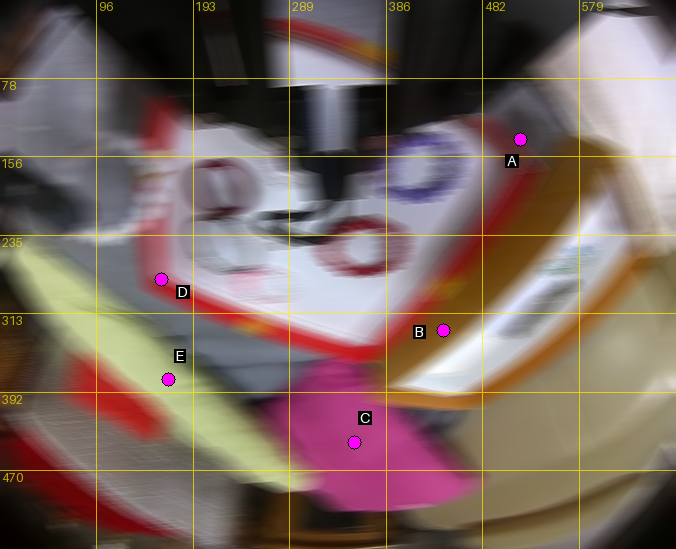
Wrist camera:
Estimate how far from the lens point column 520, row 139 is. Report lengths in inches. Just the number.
6.1

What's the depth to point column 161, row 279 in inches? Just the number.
9.4

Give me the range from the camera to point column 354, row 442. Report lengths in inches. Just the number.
12.3

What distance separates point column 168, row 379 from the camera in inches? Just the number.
13.1

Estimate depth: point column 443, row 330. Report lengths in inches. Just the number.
9.0

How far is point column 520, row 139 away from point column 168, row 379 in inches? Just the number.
21.9

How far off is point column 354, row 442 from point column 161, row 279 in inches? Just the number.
13.4

